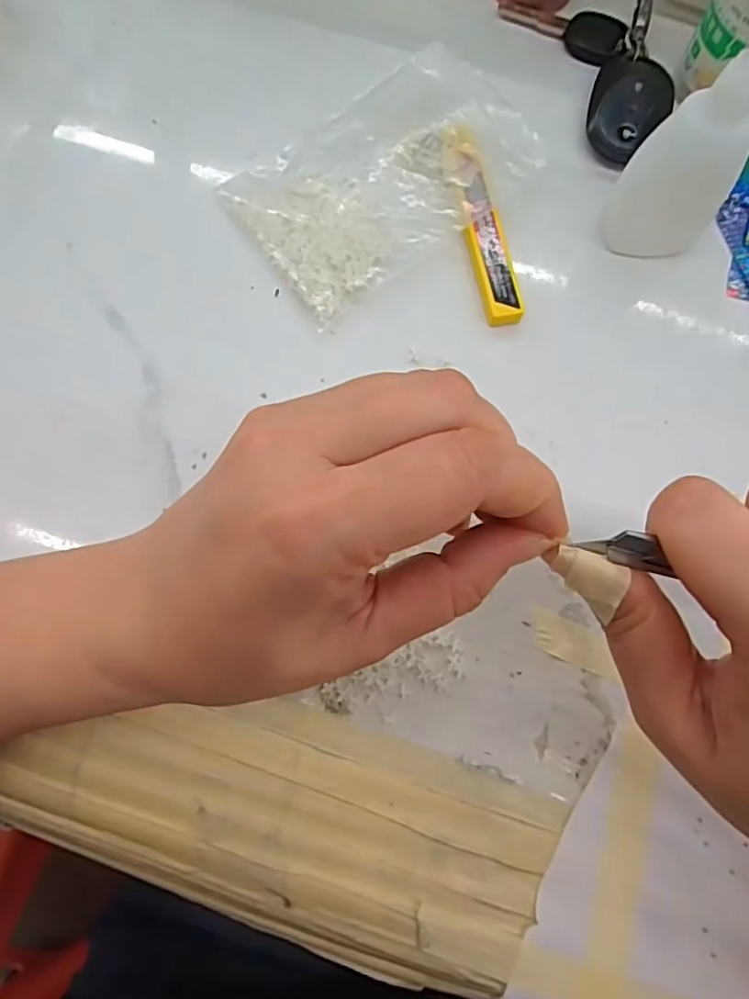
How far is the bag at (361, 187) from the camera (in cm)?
26.4
